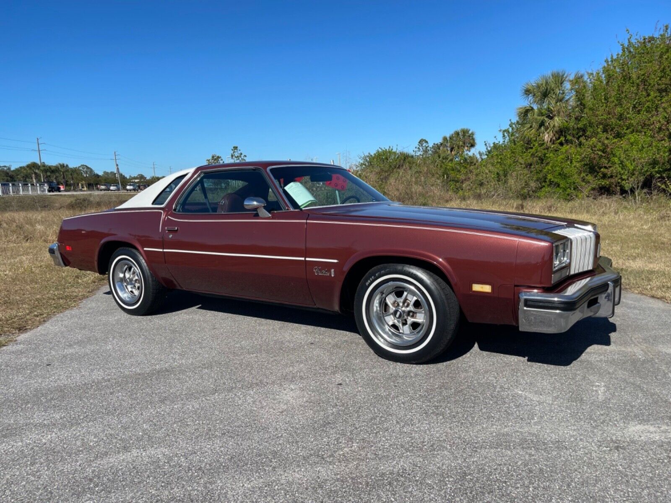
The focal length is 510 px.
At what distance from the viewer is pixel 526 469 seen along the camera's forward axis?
7.70 feet

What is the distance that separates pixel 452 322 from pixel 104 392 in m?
2.34

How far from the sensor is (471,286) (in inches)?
133

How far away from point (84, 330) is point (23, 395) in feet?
4.97

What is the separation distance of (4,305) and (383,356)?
4463mm

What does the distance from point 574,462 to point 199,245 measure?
133 inches

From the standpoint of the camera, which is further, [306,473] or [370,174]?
[370,174]

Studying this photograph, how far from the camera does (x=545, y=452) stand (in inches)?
98.1

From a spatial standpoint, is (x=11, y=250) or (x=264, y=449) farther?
(x=11, y=250)

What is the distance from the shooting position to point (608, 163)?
20625mm

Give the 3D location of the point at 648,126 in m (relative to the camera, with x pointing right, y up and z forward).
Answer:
(11.86, 4.73, 19.41)

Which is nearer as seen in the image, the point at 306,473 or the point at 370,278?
the point at 306,473

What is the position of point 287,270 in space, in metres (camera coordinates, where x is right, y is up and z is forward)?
(-0.38, -0.15, 4.09)

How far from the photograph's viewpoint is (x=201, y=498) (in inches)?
86.4

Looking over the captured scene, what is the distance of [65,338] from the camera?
4559 millimetres

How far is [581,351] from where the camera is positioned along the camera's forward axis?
154 inches

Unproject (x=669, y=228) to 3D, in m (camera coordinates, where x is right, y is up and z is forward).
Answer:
(7.60, 0.53, 11.68)

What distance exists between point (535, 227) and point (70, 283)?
6003 millimetres

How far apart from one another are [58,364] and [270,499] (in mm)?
2502

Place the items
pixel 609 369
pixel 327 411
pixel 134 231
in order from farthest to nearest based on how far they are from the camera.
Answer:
pixel 134 231, pixel 609 369, pixel 327 411

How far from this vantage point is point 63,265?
592 cm

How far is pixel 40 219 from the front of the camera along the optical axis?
14703mm

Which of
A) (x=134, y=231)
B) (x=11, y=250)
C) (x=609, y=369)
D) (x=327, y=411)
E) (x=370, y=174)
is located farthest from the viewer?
(x=370, y=174)
